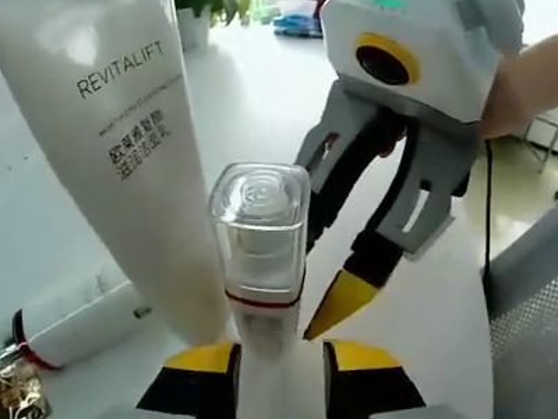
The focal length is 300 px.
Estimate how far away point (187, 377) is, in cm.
8.7
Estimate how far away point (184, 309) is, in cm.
11.1
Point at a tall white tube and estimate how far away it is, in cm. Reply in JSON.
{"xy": [85, 39], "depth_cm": 4.5}
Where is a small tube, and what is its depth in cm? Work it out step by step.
Location: (258, 200)
Edge pixels: (221, 256), (303, 262)
Size in the image = sqrt((303 - 221)**2 + (262 - 256)**2) = 82 px
Actual size ~ 2.6 cm
Depth = focal length * actual size / size in the image = 300 * 2.6 / 82 = 9.5 cm
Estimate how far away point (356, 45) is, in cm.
9.6
